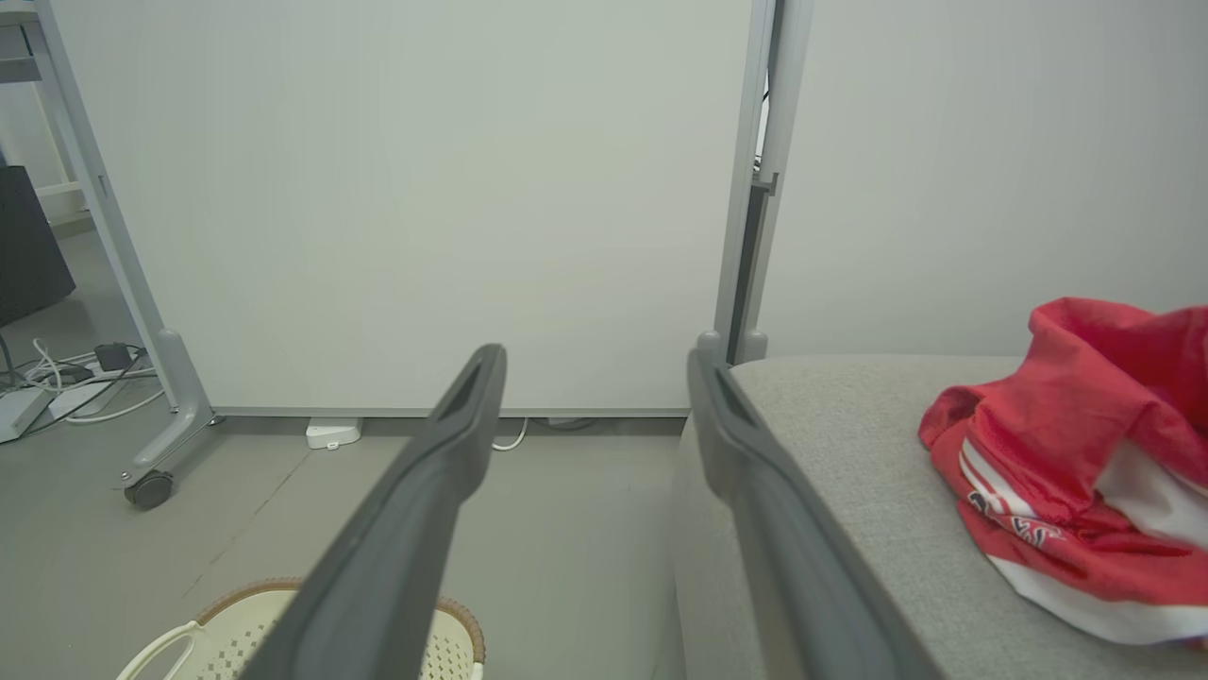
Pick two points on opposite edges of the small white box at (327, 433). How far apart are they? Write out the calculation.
True size ≈ 10.0 cm
Endpoints: (306, 433), (360, 433)
Size in pixels = 360 − 306 = 54 px
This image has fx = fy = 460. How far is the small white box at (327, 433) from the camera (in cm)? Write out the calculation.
Distance from the camera = focal length × true size / size in pixels = 460 × 10.0 / 54 = 85.2 cm
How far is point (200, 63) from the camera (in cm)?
61.0
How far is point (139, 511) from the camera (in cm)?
72.9
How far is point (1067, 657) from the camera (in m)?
0.197
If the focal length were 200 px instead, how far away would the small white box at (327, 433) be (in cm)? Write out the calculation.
Distance from the camera = focal length × true size / size in pixels = 200 × 10.0 / 54 = 37.0 cm
